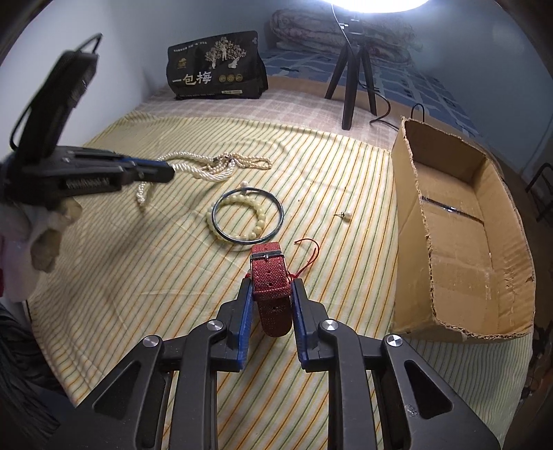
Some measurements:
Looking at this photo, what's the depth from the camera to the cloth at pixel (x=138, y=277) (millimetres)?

182

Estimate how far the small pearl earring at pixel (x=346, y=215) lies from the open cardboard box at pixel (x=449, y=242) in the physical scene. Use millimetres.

131

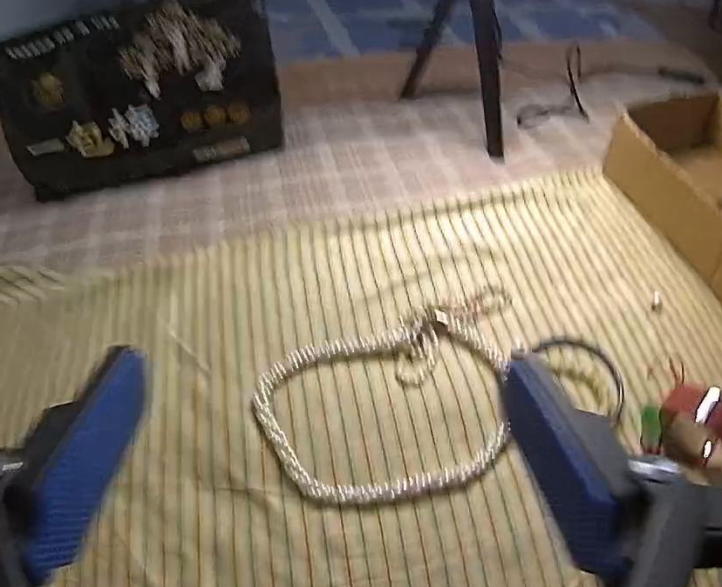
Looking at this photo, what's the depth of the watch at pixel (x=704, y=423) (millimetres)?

237

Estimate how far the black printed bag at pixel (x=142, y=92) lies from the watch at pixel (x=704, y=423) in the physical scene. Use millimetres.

451

